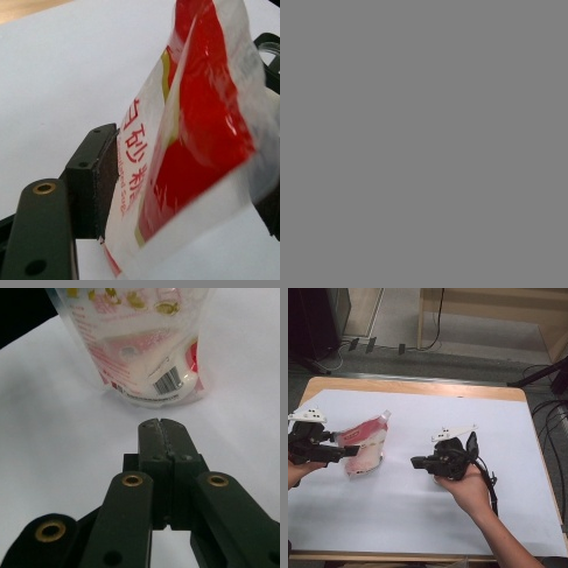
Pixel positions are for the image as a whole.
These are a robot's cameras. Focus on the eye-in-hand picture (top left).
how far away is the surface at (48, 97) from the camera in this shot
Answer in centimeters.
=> Approximately 29 centimeters.
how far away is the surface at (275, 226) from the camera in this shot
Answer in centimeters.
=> Approximately 8 centimeters.
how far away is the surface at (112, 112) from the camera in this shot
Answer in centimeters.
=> Approximately 29 centimeters.
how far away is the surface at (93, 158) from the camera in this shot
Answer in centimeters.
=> Approximately 8 centimeters.
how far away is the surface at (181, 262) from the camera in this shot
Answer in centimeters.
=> Approximately 22 centimeters.
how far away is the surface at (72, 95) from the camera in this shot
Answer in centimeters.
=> Approximately 29 centimeters.
